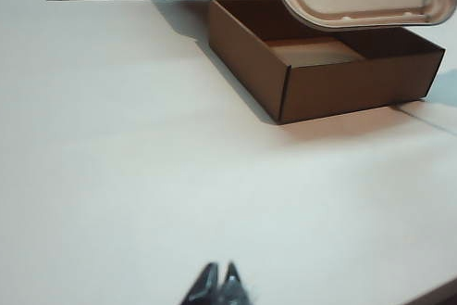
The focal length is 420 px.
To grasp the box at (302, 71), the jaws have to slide right.
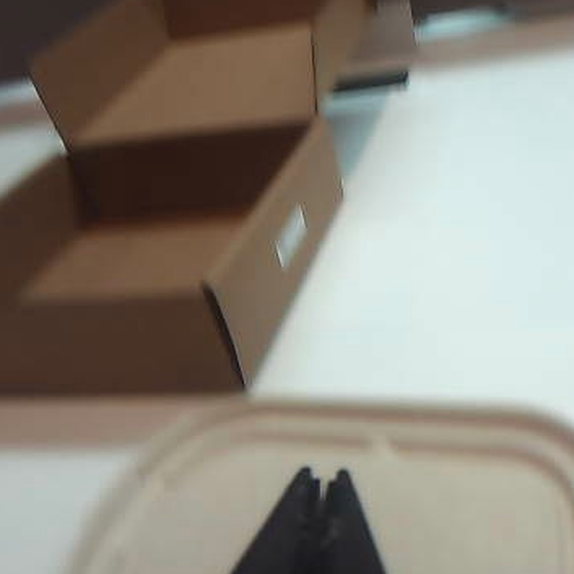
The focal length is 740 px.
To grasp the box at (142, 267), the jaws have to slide left.
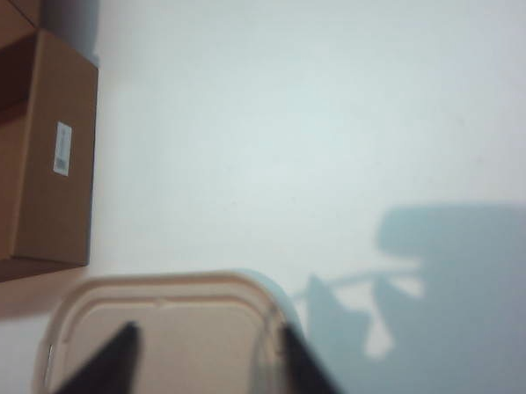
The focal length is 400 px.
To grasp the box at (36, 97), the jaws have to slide left.
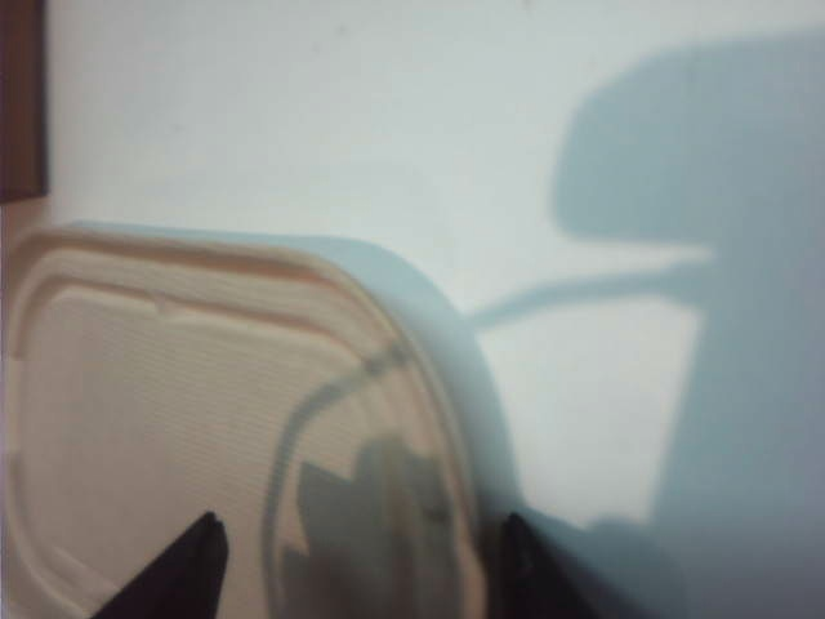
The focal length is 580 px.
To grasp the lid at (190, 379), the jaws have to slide left.
